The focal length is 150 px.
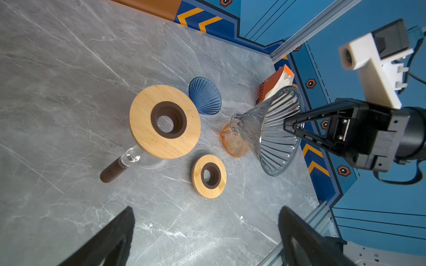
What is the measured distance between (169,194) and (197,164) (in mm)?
88

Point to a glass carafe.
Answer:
(110, 172)

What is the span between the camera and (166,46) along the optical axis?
0.438m

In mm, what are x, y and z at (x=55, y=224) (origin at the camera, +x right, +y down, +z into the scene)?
(-236, 138, 232)

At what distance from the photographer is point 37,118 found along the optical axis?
0.825ft

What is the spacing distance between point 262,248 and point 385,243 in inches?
21.20

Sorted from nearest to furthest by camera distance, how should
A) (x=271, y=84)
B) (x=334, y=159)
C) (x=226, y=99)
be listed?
1. (x=226, y=99)
2. (x=271, y=84)
3. (x=334, y=159)

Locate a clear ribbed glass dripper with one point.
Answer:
(274, 131)

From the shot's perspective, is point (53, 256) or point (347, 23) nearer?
point (53, 256)

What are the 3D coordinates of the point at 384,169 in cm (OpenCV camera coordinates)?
(19.3, 4.1, 16.3)

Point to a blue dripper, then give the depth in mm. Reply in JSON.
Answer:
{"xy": [205, 95], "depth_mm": 409}

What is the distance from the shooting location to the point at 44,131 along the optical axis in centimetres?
25.3

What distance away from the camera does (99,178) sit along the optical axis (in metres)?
0.275

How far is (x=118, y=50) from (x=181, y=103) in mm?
232

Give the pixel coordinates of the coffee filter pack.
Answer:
[279,84]

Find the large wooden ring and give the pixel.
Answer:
(142, 128)

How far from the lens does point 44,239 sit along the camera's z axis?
0.727ft

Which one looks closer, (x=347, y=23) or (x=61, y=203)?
(x=61, y=203)

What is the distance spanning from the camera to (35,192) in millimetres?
229

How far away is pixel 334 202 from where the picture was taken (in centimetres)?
68.5

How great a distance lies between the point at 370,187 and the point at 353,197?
0.247 feet

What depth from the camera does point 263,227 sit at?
0.458m
